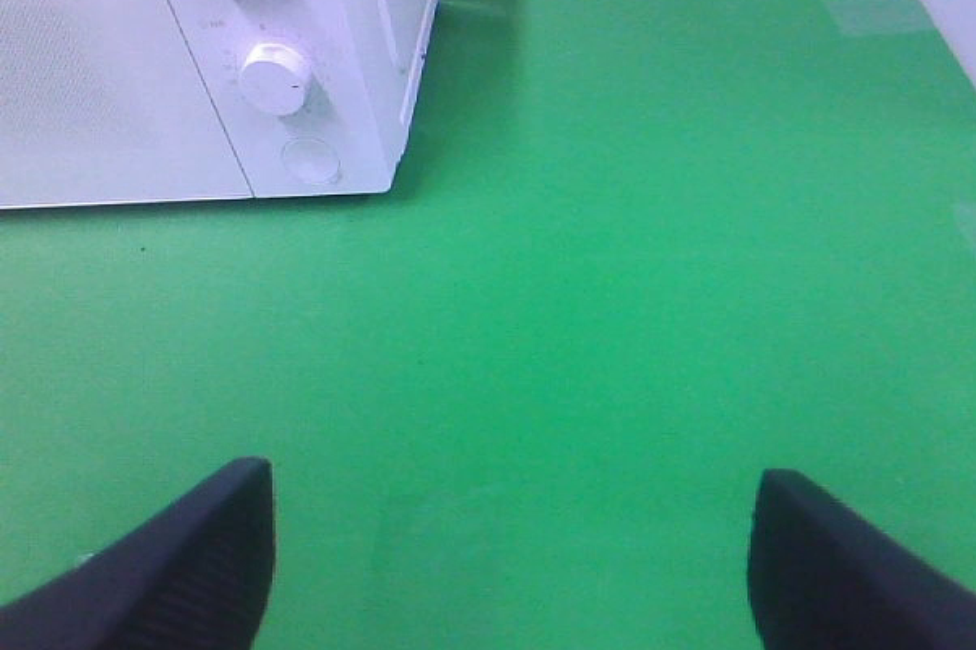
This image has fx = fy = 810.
From the fingertips, the distance to the round button near (276, 75) comes to 380 mm.
